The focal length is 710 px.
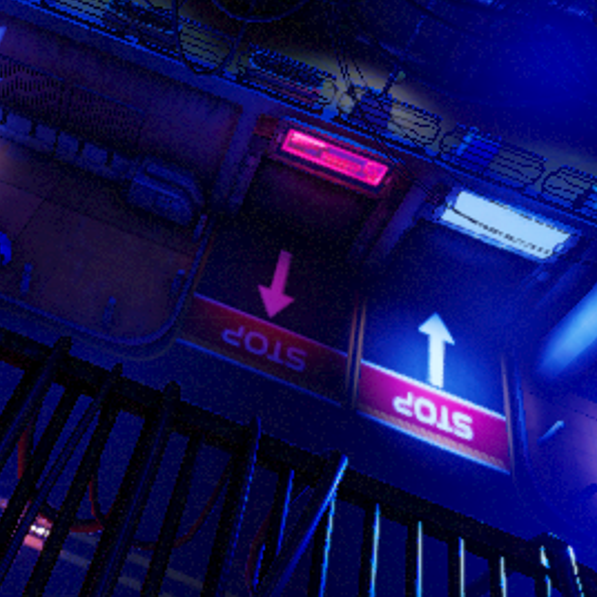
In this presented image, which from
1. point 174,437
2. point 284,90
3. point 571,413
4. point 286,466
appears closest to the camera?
point 286,466

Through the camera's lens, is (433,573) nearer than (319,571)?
No

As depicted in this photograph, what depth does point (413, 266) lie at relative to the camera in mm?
24125

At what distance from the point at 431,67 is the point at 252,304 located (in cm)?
1077

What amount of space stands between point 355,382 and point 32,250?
9660 mm

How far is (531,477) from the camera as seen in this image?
67.6ft

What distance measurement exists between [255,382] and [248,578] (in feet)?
51.2

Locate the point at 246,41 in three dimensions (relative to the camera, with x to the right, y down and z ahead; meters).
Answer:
(-1.74, -8.31, 22.00)

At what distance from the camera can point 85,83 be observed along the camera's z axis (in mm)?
20211

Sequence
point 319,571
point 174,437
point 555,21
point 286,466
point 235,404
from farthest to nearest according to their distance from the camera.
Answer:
point 235,404 → point 174,437 → point 555,21 → point 286,466 → point 319,571

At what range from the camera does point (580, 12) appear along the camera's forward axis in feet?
38.0

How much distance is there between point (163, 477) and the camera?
54.4ft

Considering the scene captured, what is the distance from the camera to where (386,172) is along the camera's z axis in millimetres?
20438

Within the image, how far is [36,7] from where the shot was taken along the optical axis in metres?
18.4

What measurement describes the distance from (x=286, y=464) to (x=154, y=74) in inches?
743

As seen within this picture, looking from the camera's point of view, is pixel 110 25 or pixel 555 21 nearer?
pixel 555 21

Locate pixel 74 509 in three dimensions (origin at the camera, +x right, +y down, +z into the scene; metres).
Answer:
(-0.75, 0.68, 2.36)

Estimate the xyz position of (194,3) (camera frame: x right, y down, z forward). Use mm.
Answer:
(-3499, -9914, 22523)

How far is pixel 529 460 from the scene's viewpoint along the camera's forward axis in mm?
20991

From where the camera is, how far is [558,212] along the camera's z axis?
68.4 feet

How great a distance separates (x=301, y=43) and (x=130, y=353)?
1193 cm

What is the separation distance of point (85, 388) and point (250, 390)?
1653cm
